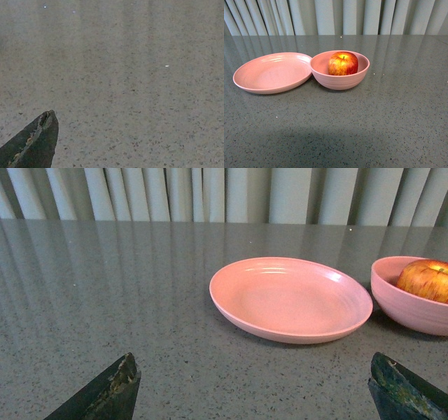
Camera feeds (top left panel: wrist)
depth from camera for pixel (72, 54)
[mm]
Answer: Approximately 386 millimetres.
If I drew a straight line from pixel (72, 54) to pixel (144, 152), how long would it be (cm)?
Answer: Approximately 17.7 centimetres.
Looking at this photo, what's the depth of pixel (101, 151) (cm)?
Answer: Approximately 25.9 centimetres.
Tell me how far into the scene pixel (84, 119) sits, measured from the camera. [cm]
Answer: Approximately 29.1 centimetres.
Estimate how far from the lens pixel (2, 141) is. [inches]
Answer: Approximately 11.0 inches.
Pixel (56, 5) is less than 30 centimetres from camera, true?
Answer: No.
